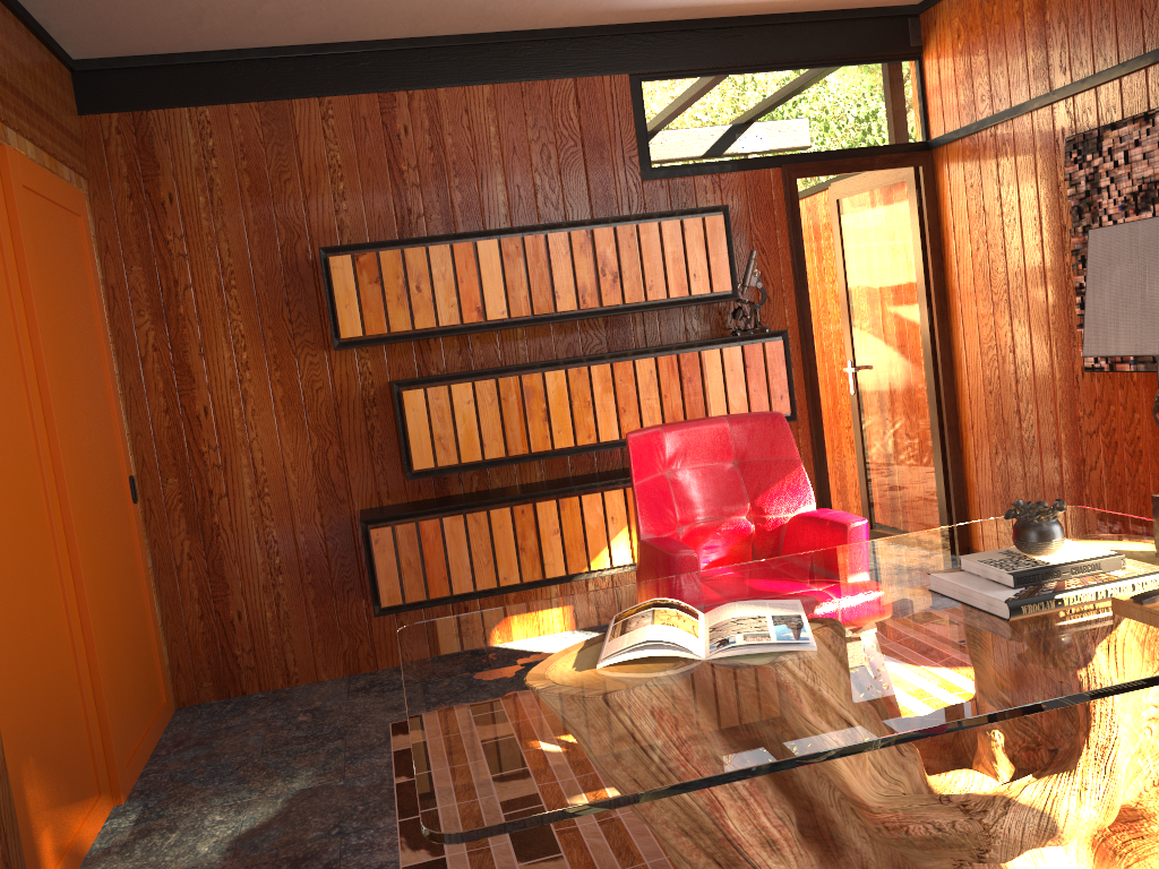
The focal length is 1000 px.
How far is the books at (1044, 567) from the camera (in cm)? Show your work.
Endpoints: (975, 574), (1113, 551)
Real size ≈ 29.3 cm
Apparent size = √((1113 − 975)² + (574 − 551)²) = 140 px
Distance from the camera = focal length × real size / apparent size = 1000 × 29.3 / 140 = 209.3 cm
